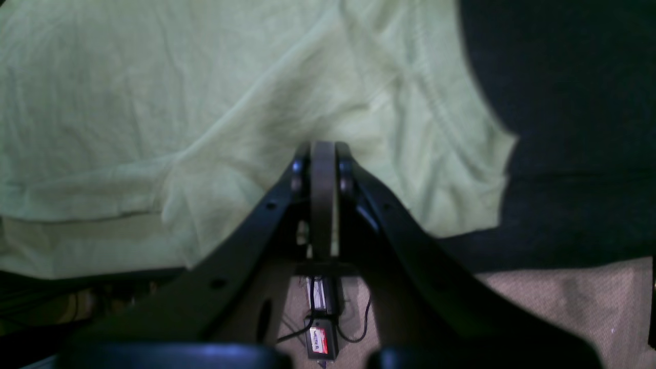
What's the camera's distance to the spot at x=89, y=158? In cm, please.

25.6

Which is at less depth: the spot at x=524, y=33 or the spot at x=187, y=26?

spot at x=524, y=33

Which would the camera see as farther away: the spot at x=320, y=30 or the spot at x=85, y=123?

spot at x=85, y=123

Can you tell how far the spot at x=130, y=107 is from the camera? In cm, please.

24.2

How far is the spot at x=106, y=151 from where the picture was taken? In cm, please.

25.0

